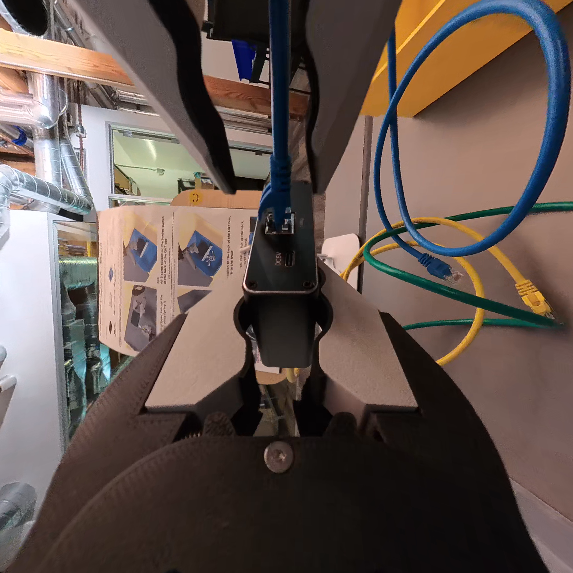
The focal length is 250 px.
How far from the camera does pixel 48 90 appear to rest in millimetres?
2287

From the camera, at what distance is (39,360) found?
2.27m

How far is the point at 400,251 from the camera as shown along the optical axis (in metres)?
0.36

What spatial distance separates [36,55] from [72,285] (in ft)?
7.79

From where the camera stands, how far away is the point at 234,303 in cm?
9.9

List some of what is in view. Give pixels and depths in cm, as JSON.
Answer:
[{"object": "grey table", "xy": [501, 182], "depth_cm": 23.2}]

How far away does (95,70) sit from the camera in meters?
2.18

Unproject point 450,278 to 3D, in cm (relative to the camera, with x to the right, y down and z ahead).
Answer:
(15.2, -0.8, 22.7)

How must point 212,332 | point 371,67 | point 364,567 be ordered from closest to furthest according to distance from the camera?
point 364,567 → point 371,67 → point 212,332

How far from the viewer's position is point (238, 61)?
188.8cm

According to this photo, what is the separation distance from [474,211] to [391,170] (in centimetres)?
16.0

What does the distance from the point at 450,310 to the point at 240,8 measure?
95.1 centimetres

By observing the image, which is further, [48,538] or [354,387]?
[354,387]

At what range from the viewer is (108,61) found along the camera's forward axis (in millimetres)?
2193

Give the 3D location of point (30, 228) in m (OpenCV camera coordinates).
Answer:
(-2.242, -0.510, 2.161)

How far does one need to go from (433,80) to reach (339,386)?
344 millimetres

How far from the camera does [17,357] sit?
7.295 feet

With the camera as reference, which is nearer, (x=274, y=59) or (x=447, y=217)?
(x=274, y=59)
